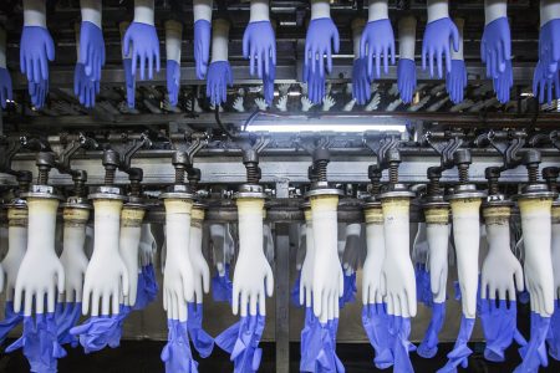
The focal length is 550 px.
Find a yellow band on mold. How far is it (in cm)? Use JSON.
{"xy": [535, 205], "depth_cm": 144.9}
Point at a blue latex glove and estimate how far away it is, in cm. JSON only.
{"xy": [499, 328], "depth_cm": 149.2}
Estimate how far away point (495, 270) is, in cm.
149.5
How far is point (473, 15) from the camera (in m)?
1.66
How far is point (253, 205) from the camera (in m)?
1.47
